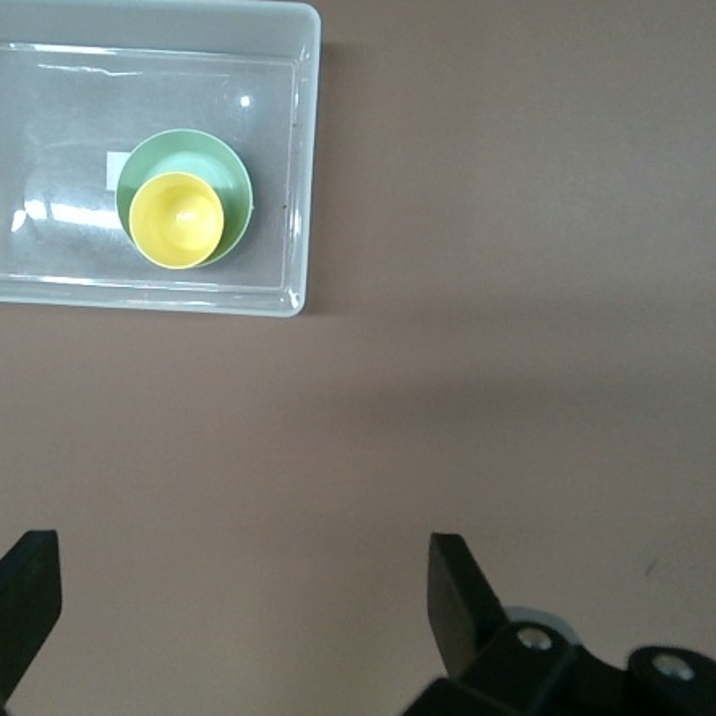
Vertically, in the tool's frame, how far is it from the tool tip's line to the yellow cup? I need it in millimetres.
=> 125 mm up.
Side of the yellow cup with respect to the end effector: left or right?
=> Left.
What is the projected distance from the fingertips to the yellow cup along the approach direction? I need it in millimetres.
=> 379 mm.
